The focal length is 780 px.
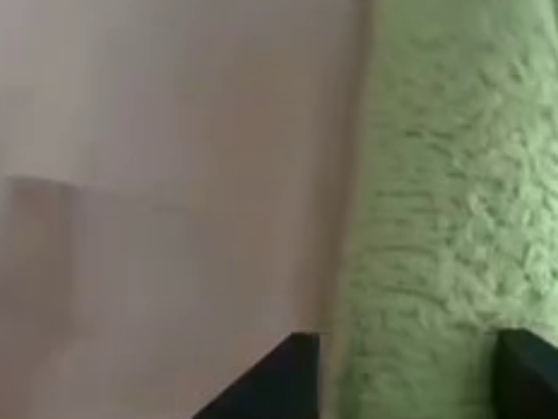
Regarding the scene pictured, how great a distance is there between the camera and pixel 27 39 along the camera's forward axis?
0.134 m

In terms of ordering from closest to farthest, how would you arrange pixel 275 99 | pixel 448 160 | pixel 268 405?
pixel 268 405 → pixel 448 160 → pixel 275 99

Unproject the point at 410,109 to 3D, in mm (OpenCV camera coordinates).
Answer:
(21, -16, 124)

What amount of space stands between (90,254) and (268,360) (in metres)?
0.042

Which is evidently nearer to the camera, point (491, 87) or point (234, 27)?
point (491, 87)

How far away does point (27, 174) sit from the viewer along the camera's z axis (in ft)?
0.413

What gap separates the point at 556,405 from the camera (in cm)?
7.8

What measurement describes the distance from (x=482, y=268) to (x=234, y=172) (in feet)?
0.159

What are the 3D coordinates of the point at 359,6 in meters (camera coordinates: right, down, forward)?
(0.017, -0.042, 0.160)

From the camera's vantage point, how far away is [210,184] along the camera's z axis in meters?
0.135

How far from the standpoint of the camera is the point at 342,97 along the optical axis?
5.94 inches

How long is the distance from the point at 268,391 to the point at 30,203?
0.059 m

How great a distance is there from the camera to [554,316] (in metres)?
0.109

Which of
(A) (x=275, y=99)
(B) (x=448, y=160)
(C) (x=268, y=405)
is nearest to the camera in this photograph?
(C) (x=268, y=405)

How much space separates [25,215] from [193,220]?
2.6 cm

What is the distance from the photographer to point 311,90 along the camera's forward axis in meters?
0.149

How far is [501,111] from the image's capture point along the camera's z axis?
4.73 inches

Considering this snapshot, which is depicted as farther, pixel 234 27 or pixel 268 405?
pixel 234 27

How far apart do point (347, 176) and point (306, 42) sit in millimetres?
29

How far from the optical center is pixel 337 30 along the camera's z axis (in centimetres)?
15.7

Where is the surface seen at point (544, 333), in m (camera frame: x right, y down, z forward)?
(0.038, 0.018, 0.107)

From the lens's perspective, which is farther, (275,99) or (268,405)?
(275,99)
